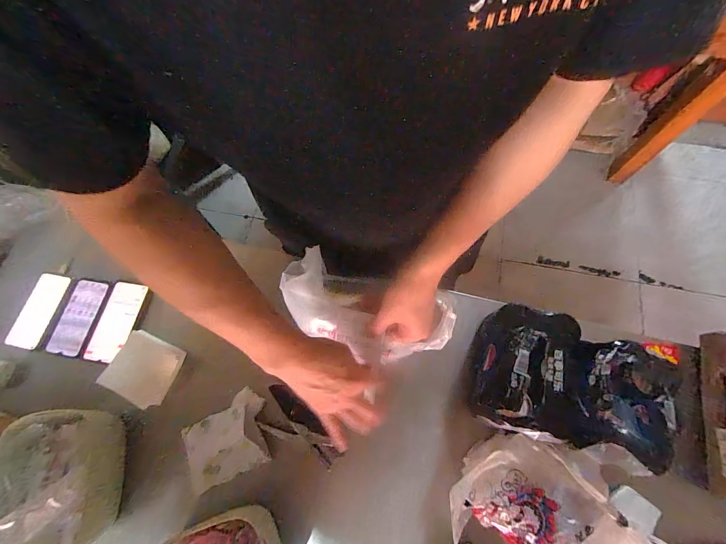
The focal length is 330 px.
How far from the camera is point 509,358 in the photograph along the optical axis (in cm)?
50.2

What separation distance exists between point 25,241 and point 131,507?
2.062 feet

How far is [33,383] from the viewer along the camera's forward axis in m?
0.605

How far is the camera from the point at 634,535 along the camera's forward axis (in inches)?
18.45

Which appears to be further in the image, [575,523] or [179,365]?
[179,365]

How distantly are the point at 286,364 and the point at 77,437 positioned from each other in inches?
15.45

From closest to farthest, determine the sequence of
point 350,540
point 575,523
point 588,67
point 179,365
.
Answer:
point 588,67 < point 575,523 < point 350,540 < point 179,365

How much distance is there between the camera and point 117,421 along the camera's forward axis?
550 millimetres

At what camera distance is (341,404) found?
1.380 feet

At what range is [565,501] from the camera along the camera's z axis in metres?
0.484

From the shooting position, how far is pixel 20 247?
0.729m

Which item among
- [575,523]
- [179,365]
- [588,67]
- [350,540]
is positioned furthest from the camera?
[179,365]

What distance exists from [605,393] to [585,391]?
2.4cm

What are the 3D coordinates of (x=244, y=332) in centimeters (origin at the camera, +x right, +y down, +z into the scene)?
(-14.1, 7.2, 39.1)

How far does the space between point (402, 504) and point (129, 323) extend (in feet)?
1.991

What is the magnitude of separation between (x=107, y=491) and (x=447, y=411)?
57.4cm

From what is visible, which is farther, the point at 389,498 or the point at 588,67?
the point at 389,498

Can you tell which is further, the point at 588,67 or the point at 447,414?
the point at 447,414

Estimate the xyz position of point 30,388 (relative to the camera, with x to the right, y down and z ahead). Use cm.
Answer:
(-61.0, 21.4, 60.1)

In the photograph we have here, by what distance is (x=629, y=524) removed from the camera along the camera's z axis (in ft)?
1.554

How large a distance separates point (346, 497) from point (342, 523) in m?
0.037

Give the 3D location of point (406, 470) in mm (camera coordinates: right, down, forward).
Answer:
(78, 358, 589)

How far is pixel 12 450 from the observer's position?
0.482 metres
